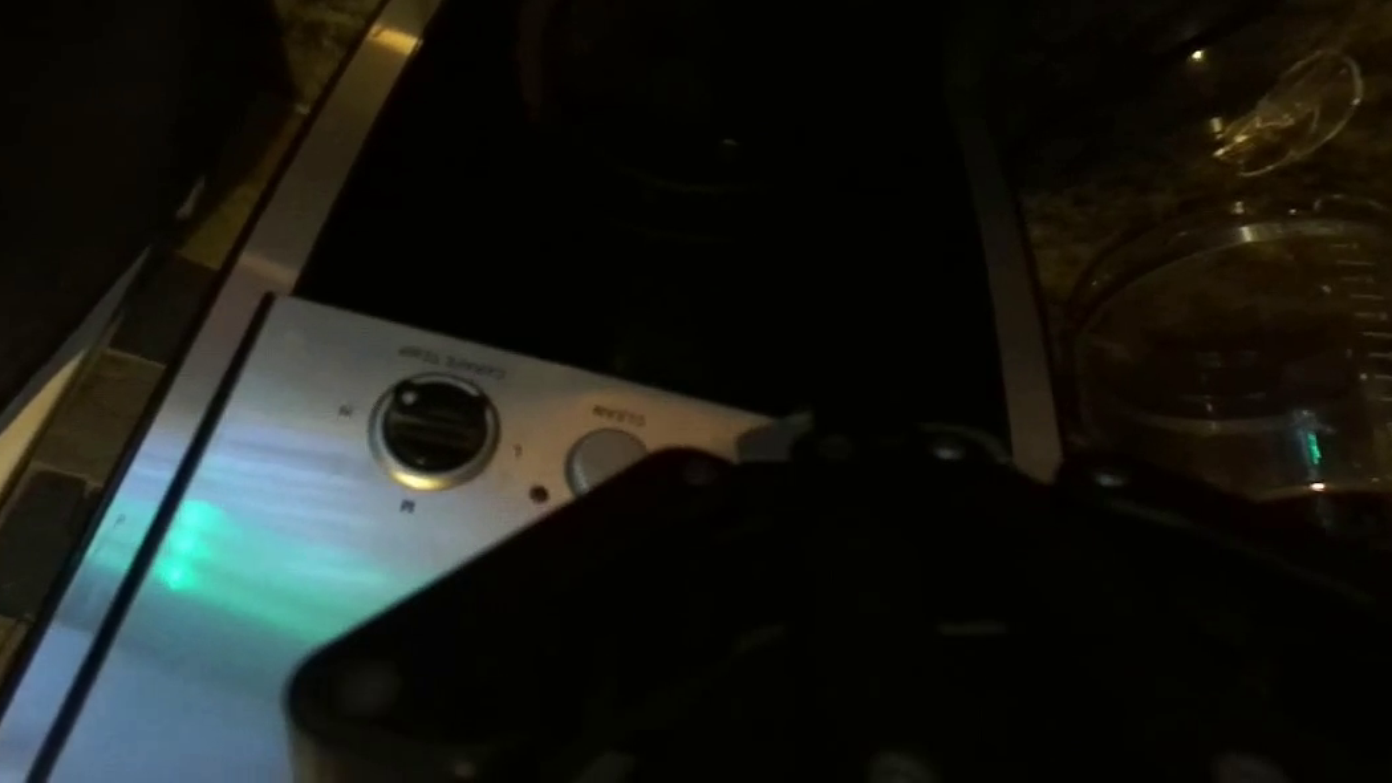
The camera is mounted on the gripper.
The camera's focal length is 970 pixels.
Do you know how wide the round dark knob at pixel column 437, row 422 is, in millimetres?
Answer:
About 19 millimetres.
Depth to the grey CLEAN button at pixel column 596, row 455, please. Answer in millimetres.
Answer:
About 160 millimetres.
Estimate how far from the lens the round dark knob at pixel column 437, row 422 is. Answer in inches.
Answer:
About 6 inches.
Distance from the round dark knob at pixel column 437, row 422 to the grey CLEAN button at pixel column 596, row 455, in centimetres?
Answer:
About 3 centimetres.
